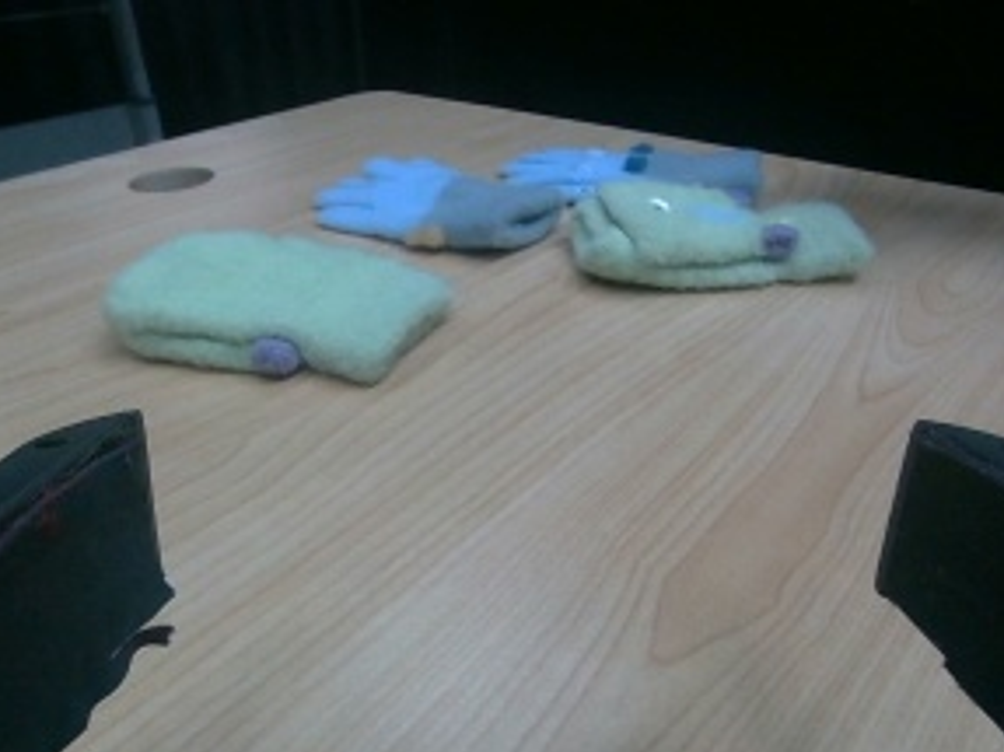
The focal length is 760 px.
Q: If the arm carries something sideways from the mitten at [243, 302] to the blue glove at [407, 201], which direction does it move across the picture, right or left?
A) left
B) right
A: B
Q: After turning this image a quarter turn counterclockwise, is the blue glove at [407, 201] below or above the mitten at [243, 302]?
A) above
B) below
A: A
